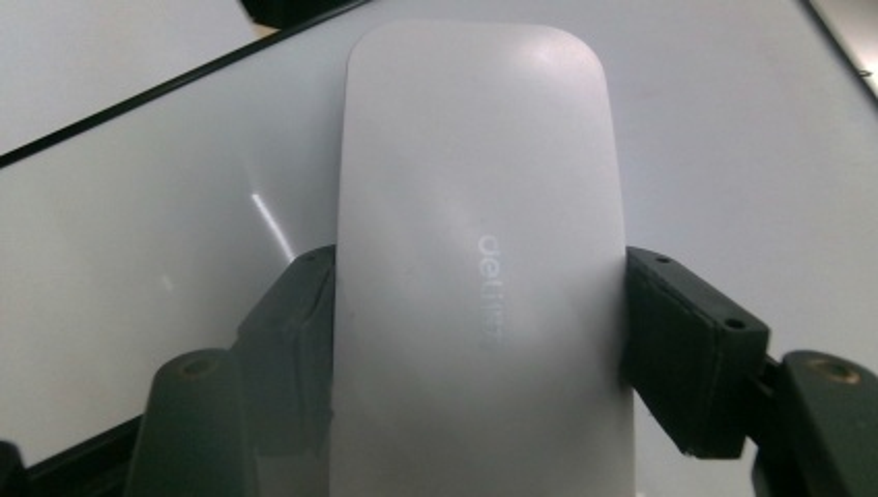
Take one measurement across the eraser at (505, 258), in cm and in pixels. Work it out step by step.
Real span: about 5.7 cm
Edges: (338, 258), (624, 258)
Span in the image = 624 - 338 = 286 px
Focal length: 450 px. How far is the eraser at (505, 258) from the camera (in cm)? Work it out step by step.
Distance = focal length * real span / span in the image = 450 * 5.7 / 286 = 9.0 cm
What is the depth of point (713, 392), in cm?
6.8
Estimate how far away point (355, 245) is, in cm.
8.8
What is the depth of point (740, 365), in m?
0.067
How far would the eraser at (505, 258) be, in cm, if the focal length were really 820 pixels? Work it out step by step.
Distance = focal length * real span / span in the image = 820 * 5.7 / 286 = 16.3 cm
